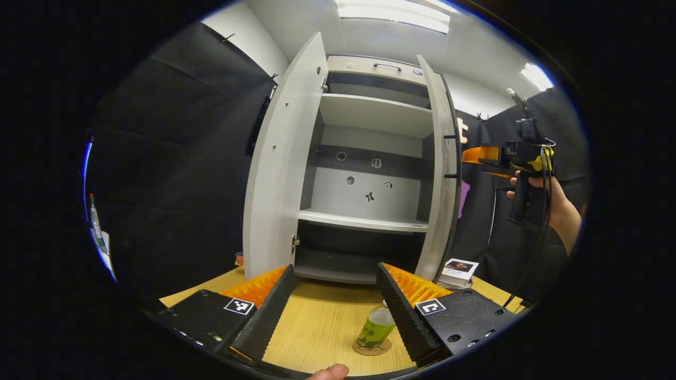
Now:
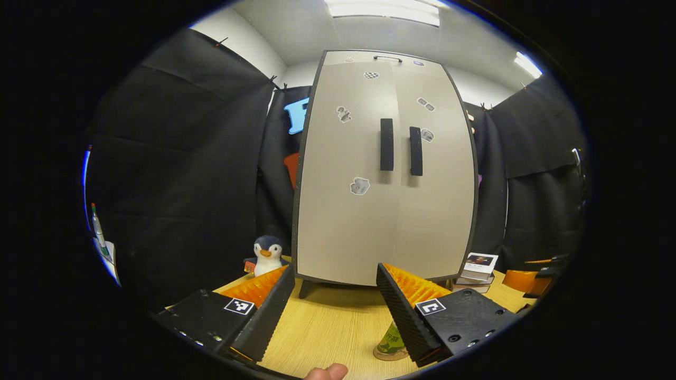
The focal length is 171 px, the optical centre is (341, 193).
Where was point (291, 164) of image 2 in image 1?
hidden
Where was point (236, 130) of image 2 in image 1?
[235, 125]
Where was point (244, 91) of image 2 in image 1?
[245, 87]
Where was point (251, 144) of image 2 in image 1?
[247, 139]
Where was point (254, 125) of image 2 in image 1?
[252, 121]
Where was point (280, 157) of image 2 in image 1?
hidden
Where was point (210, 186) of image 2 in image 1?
[207, 180]
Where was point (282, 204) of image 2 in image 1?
hidden
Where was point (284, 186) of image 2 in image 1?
hidden
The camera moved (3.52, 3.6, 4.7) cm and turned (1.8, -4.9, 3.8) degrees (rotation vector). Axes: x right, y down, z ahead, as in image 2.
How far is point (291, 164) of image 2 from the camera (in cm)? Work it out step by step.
Match in image 1: hidden, so can't triangulate
Depth ≈ 94.5 cm
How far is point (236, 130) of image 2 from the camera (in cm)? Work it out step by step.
Match in image 1: (235, 125)
Lens distortion: too large to triangulate
Depth ≈ 81.8 cm
